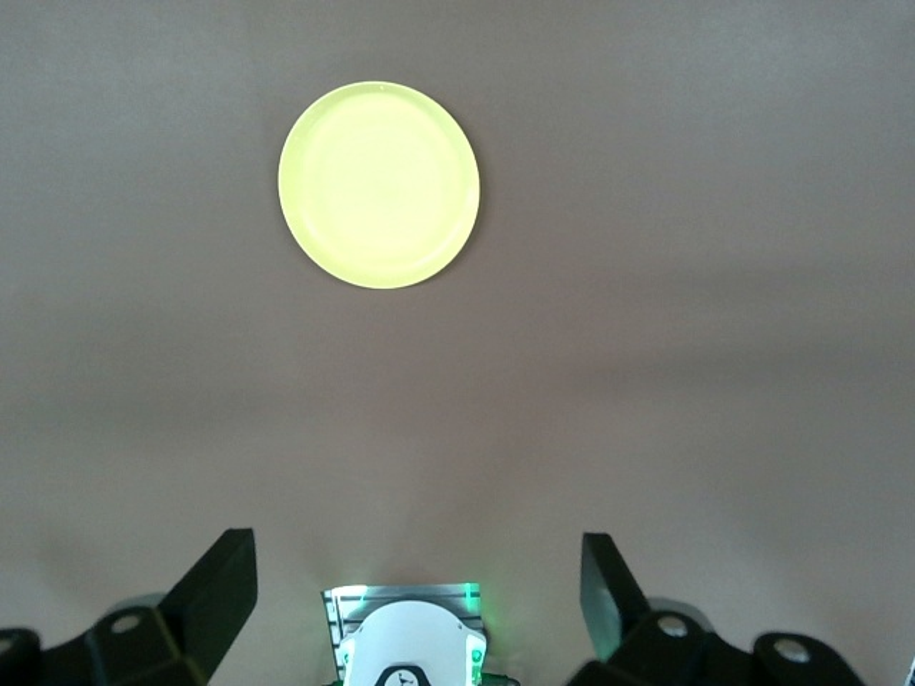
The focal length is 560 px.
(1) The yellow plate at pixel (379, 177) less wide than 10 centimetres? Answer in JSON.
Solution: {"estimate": false}
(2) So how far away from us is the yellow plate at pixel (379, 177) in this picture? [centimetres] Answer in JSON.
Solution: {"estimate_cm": 52}
